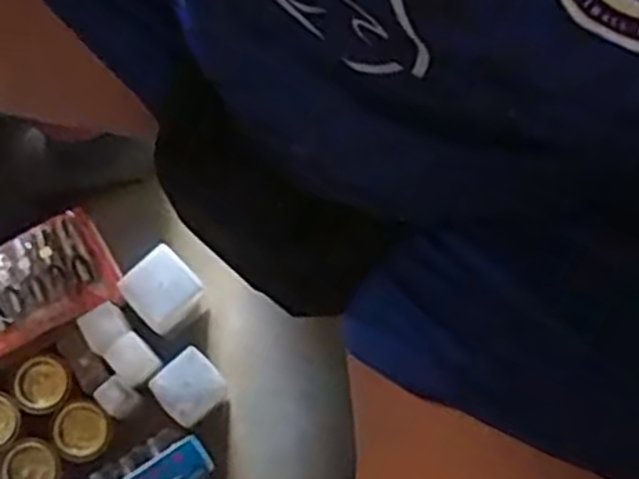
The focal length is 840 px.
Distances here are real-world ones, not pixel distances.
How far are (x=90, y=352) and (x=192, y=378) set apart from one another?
0.321 ft

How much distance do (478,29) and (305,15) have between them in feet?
0.306

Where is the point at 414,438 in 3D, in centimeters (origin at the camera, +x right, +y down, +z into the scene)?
(4.6, 9.7, 40.9)

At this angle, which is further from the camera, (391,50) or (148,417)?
(148,417)

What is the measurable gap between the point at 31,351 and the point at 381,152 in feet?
1.677

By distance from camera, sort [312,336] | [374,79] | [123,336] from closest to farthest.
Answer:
[374,79], [123,336], [312,336]

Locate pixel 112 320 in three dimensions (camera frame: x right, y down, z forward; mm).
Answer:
(-185, 73, 743)

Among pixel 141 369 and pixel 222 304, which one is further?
pixel 222 304

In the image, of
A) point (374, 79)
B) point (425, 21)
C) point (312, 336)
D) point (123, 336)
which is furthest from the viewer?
point (312, 336)

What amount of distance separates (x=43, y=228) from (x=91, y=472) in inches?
8.94

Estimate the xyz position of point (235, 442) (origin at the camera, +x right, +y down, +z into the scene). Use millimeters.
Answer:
(-82, 198, 814)

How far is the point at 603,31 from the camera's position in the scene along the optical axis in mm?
243

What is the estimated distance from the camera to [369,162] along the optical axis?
40.9cm

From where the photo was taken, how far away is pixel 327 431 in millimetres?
806

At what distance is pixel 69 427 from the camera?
2.491ft

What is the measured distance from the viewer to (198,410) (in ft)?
2.472

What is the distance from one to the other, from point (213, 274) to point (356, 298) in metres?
0.373

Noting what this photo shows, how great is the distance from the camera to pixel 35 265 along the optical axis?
2.473 ft

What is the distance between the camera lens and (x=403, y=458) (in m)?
0.411

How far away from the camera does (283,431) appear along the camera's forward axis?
803 millimetres

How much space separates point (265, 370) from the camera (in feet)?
2.692

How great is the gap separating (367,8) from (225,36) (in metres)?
0.131
